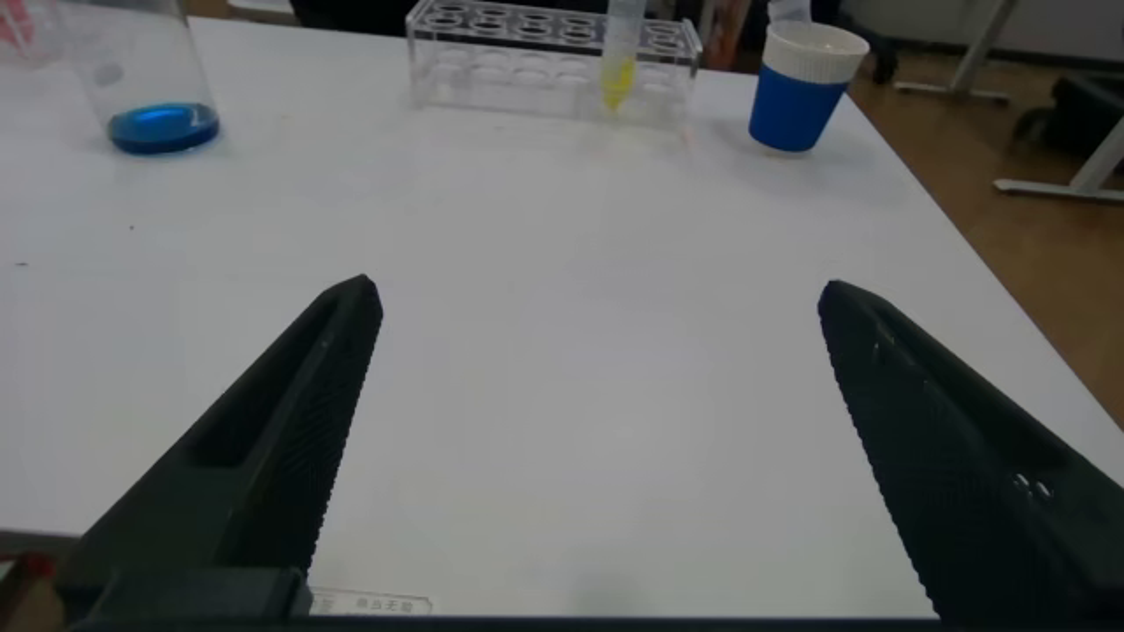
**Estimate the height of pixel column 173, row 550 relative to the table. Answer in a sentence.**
It's 14.9 centimeters up.

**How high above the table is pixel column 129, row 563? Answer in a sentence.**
Its height is 14.9 centimeters.

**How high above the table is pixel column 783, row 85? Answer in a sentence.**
Its height is 6.0 centimeters.

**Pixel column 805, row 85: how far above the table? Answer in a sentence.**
It's 6.5 centimeters up.

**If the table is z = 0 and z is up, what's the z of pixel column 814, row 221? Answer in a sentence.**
Its height is 0.0 centimeters.

